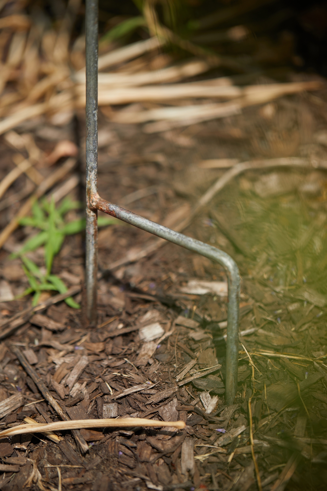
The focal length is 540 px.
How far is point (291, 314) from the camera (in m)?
0.442
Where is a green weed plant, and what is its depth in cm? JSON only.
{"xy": [51, 244], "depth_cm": 49.6}
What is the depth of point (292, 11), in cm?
69.0
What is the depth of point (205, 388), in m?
0.401
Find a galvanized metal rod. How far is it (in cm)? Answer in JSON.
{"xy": [202, 252], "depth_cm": 35.5}
